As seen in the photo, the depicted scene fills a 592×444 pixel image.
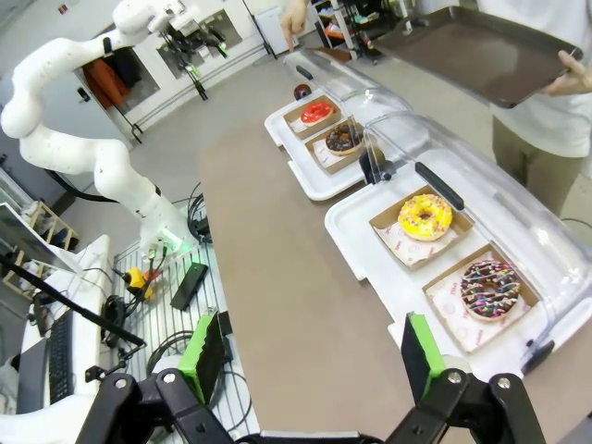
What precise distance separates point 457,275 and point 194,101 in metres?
4.241

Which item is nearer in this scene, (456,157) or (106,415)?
(106,415)

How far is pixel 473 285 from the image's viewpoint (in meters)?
0.443

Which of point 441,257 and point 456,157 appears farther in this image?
point 441,257

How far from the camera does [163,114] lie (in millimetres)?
4130

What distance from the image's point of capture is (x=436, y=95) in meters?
2.248

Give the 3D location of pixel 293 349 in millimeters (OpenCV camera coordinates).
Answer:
(-5, 204, 548)

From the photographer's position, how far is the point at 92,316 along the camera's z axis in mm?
642

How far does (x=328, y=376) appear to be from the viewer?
0.495 metres

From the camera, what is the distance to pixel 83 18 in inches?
111.64

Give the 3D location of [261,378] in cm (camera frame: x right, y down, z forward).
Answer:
(-6.1, 25.5, 53.4)

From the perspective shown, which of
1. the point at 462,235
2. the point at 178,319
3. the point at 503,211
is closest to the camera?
the point at 503,211

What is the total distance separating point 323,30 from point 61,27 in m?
3.158

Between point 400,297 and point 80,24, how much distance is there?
4.417 m

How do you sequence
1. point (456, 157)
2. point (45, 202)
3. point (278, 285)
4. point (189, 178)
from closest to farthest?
point (456, 157) < point (278, 285) < point (189, 178) < point (45, 202)

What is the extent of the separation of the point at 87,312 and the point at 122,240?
213.5cm

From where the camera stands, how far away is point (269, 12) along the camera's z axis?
11.573 ft

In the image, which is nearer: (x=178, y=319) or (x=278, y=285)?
(x=278, y=285)

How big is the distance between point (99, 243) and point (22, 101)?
2.348 ft

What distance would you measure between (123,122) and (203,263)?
387.6 cm

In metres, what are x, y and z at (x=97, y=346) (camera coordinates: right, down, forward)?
(-0.620, 0.365, 0.874)

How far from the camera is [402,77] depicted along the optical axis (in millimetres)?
2568

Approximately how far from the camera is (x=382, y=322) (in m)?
0.515
